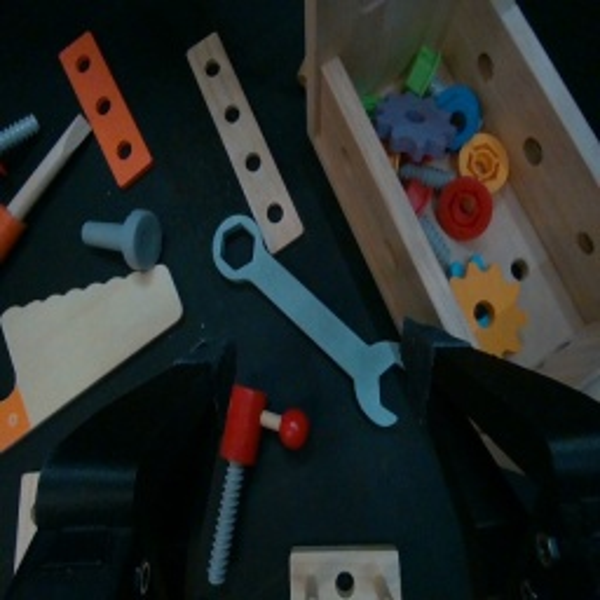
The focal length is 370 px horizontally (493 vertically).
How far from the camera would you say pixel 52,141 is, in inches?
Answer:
Pixel 52,141 sits about 11.2 inches away.
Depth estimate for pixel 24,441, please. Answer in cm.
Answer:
About 25.0 centimetres from the camera.
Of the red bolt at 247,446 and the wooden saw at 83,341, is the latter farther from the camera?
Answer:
Yes
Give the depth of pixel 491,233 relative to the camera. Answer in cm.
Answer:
Roughly 25.3 centimetres.
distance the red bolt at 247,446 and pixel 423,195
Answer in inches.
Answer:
My estimate is 6.4 inches.
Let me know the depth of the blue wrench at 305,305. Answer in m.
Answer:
Close to 0.255 metres.
